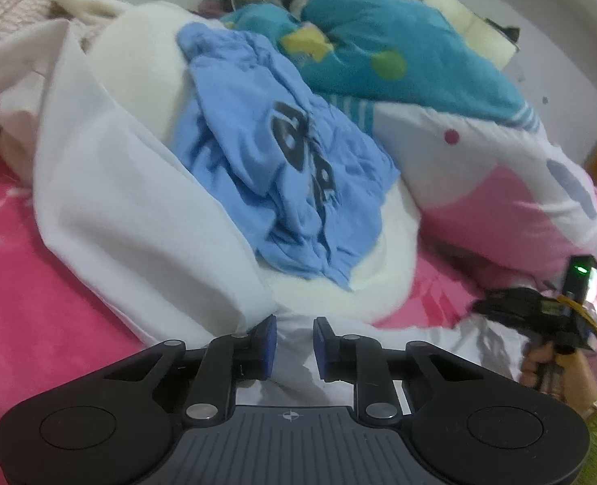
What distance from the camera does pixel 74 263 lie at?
0.10 m

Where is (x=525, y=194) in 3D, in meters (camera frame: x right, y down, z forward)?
(0.301, -0.066, 0.317)

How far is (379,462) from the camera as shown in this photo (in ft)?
0.15

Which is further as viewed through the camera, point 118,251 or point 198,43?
point 198,43

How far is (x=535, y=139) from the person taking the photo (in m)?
0.30

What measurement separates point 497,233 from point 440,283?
0.12m

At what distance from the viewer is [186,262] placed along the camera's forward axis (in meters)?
0.10

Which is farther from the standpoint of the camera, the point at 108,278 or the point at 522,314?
the point at 522,314

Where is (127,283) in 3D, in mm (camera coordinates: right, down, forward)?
(-63, 15, 99)

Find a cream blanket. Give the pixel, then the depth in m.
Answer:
[137,75], 0.164 m

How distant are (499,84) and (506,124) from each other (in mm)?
68

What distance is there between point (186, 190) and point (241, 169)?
0.04 meters

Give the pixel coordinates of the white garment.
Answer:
[129, 213]

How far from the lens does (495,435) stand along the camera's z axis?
1.77 inches

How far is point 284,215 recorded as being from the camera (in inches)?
6.43

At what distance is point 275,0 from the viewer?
642 mm

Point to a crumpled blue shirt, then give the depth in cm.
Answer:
[275, 164], 14.7 cm

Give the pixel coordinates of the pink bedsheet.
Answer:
(3,245)

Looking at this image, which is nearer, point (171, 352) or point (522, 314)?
point (171, 352)

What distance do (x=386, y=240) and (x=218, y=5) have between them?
2.510 feet

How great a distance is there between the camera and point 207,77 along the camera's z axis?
0.521 ft
